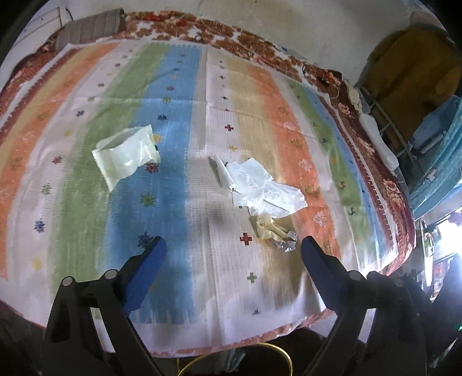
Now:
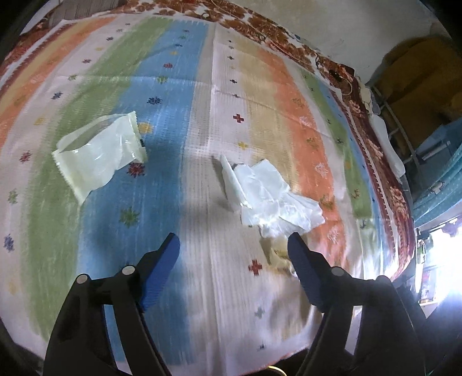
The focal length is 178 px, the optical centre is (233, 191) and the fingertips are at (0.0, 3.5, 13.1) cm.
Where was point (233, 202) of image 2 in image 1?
[226, 189]
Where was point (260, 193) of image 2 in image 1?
[246, 181]
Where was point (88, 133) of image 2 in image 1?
[118, 139]
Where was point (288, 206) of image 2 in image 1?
[272, 192]
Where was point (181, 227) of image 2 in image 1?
[186, 208]
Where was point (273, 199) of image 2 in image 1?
[258, 186]
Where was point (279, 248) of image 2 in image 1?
[263, 221]
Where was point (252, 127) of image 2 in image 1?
[241, 133]
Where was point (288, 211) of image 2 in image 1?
[272, 196]
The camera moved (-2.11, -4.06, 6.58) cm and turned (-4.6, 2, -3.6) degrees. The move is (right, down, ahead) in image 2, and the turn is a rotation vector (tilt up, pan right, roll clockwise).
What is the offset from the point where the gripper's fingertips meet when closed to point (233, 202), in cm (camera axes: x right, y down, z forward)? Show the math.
Same point in image 1: (226, 189)
Lens distortion: small
Without the rotation = (226, 189) rotated by (4.6, -2, 3.6) degrees = (220, 174)
Disparity in y = 174 - 202 = -28 px
Pixels from centre = 174 - 191 = -17 px
Depth = (focal length * move down - pixels from centre * move ahead) / disparity = (178 * (-4.06) - (-17) * 6.58) / (-28) = (-722.68 - (-111.86)) / (-28) = -610.82 / (-28) = 21.8 cm
Right of the camera = (x - centre x) * depth / focal length = (233 - 233) * 21.8 / 178 = 0.0 cm
Down from the camera = (y - centre y) * depth / focal length = (202 - 191) * 21.8 / 178 = 1.3 cm
From the fingertips = (right, down, depth) - fingertips = (0.0, 1.3, 21.8) - (0.0, 3.5, 13.1) = (0.0, -2.2, 8.7) cm
Would the fingertips close on that exact spot? no
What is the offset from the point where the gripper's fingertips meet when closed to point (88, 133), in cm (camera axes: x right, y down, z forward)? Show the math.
Same point in image 1: (118, 139)
Lens distortion: too large to triangulate
Depth: about 11.8 cm
Right of the camera: about -13.6 cm
Down from the camera: about -5.4 cm
From the fingertips = (right, down, depth) - fingertips = (-13.6, -5.4, 11.8) - (0.0, 3.5, 13.1) = (-13.6, -8.9, -1.3) cm
Would the fingertips close on that exact spot? no
